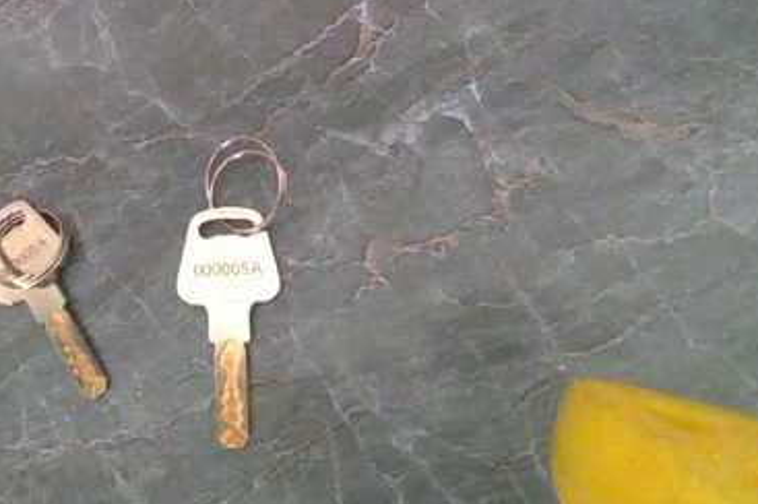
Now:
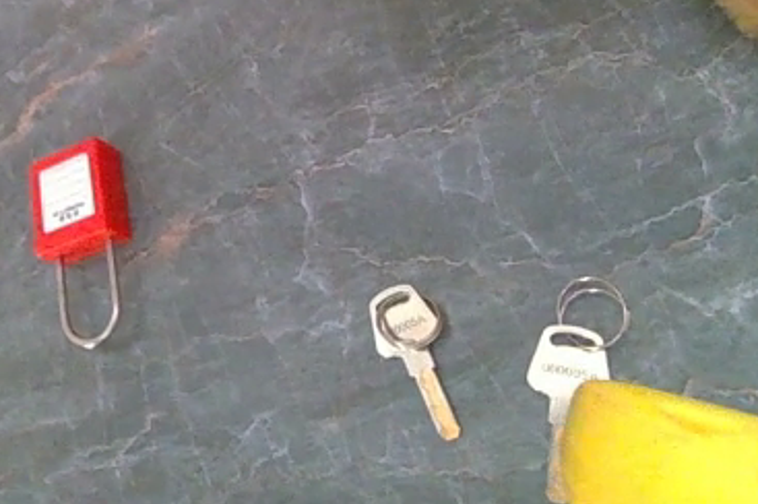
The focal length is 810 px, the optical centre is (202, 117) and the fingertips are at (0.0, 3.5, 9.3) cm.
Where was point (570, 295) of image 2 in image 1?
[218, 167]
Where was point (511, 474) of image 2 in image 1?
[175, 422]
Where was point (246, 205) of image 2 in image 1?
out of view
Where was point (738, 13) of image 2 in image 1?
out of view
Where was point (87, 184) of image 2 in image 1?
out of view
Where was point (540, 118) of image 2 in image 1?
out of view
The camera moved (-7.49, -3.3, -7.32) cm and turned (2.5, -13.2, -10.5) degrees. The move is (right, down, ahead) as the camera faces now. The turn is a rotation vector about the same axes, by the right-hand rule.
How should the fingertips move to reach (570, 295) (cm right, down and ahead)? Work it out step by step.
Same point in image 1: (218, 167)
Lens distortion: small
With the camera's turn undone = (218, 167) rotated by (-2.5, 13.2, 10.5) degrees = (395, 224)
Parallax in x = 395 − 570 = -175 px
Pixels from centre = 395 − 202 = 193 px
Depth = (focal length × move right − pixels from centre × move ahead) / parallax = (810 × (-7.49) − 193 × (-7.32)) / (-175) = (-6066.9 − (-1412.76)) / (-175) = -4654.14 / (-175) = 26.6 cm
Right of the camera = (x − centre x) × depth / focal length = (570 − 202) × 26.6 / 810 = 12.1 cm
Down from the camera = (y − centre y) × depth / focal length = (295 − 117) × 26.6 / 810 = 5.8 cm
Offset = (right, down, depth) − fingertips = (12.1, 5.8, 26.6) − (0.0, 3.5, 9.3) = (12.1, 2.3, 17.3) cm
Between the fingers? no
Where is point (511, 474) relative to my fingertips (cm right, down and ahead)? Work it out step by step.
Same point in image 1: (175, 422)
Lens distortion: small
With the camera's turn undone = (175, 422) rotated by (-2.5, 13.2, 10.5) degrees = (303, 474)
Parallax in x = 303 − 511 = -208 px
Pixels from centre = 303 − 202 = 101 px
Depth = (focal length × move right − pixels from centre × move ahead) / parallax = (810 × (-7.49) − 101 × (-7.32)) / (-208) = (-6066.9 − (-739.32)) / (-208) = -5327.58 / (-208) = 25.6 cm
Right of the camera ≈ 9.9 cm
Down from the camera ≈ 11.4 cm
Offset = (right, down, depth) − fingertips = (9.9, 11.4, 25.6) − (0.0, 3.5, 9.3) = (9.9, 7.9, 16.3) cm
Between the fingers? no
